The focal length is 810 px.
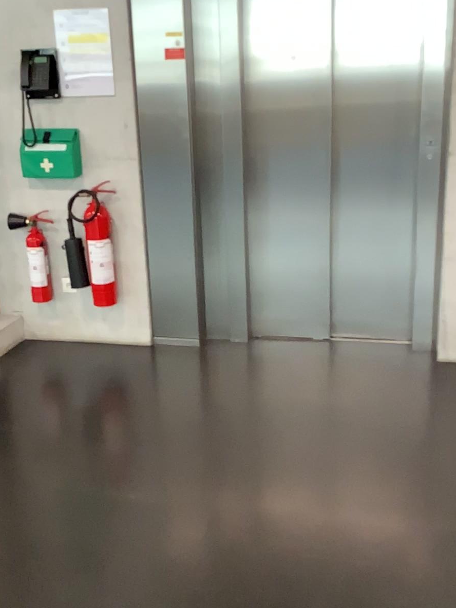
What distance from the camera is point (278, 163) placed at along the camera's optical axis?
4.33 meters

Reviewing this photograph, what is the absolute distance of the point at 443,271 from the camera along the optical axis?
4065 millimetres

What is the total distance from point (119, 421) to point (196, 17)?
203 cm

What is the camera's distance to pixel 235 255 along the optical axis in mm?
4472

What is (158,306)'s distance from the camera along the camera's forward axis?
4.53 metres

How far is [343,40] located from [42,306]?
2.20 metres

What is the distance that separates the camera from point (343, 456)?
3279 millimetres

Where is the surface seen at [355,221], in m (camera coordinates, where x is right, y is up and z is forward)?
(0.68, 0.44, 4.38)

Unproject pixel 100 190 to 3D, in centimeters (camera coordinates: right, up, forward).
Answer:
(-69, 61, 437)

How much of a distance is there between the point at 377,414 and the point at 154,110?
1.89m

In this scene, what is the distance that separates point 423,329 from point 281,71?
1.57 meters

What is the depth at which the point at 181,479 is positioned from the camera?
3.15 m

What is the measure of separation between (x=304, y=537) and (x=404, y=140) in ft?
7.45

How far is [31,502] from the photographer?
3014mm

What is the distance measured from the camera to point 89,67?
13.7 ft

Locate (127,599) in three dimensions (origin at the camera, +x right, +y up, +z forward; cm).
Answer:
(-30, -89, 247)

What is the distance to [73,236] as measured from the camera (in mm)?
4502
